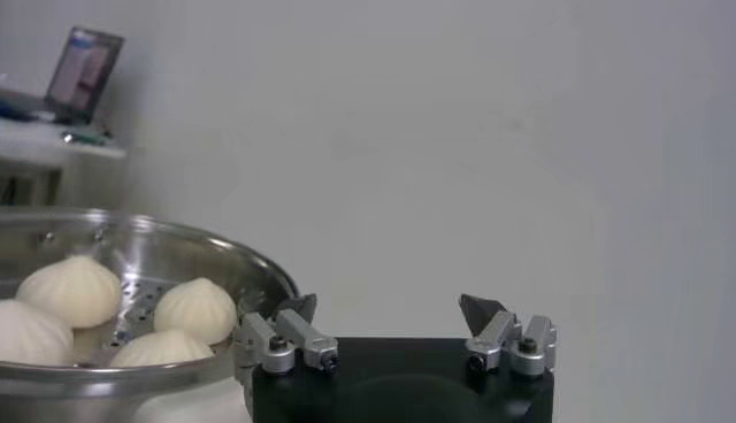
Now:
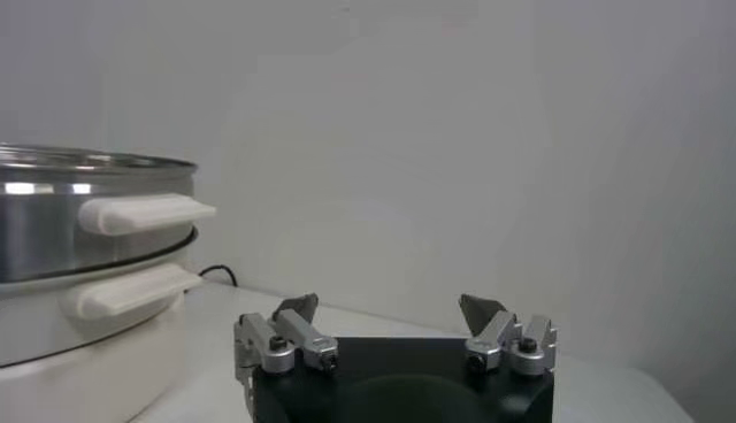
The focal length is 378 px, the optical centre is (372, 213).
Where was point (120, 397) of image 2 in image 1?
out of view
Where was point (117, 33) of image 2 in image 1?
[289, 98]
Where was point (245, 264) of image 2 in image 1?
hidden
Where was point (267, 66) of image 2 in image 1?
[417, 164]
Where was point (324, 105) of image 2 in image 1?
[470, 226]
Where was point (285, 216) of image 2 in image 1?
[394, 332]
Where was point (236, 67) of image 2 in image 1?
[385, 156]
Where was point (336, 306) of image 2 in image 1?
out of view
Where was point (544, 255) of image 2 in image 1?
out of view
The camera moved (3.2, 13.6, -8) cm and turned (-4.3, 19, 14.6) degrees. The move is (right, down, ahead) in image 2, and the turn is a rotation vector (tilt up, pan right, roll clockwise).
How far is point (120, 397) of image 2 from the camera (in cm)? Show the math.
Match in image 1: out of view, so can't triangulate
Depth by eye ≈ 30.4 cm
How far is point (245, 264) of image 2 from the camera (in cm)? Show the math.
Match in image 1: hidden, so can't triangulate
Depth by eye ≈ 66.1 cm
